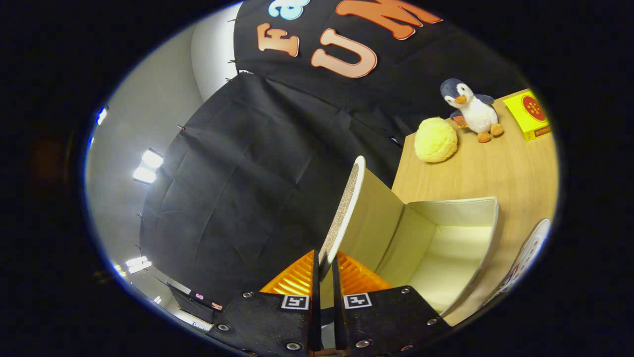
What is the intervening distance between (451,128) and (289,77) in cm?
100.9

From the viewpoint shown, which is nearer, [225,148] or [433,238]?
[433,238]

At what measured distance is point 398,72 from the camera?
0.468 m

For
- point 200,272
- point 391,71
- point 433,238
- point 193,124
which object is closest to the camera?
point 433,238

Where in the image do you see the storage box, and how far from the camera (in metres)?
(448, 238), 0.281 metres

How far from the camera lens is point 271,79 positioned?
921mm

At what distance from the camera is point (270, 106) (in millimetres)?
921

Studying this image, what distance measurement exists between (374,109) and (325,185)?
59.7 cm

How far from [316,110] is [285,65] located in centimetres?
42.6

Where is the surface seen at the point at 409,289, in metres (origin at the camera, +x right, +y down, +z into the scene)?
(0.048, 0.066, 0.062)

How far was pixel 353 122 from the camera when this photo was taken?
936 millimetres

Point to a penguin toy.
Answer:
[470,110]

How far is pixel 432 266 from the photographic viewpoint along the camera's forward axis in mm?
276

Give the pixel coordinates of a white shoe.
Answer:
[525, 258]

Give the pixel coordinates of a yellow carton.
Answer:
[531,115]

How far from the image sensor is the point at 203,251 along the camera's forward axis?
67.7cm

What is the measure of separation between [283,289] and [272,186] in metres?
0.824

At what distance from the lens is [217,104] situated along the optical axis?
2.735 ft

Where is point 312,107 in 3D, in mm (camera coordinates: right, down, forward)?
(-65, -574, 938)

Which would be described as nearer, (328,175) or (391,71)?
(391,71)

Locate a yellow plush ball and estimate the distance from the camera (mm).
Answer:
(436, 140), 377 mm

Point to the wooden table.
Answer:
[500, 169]

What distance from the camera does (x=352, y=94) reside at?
79.7 centimetres
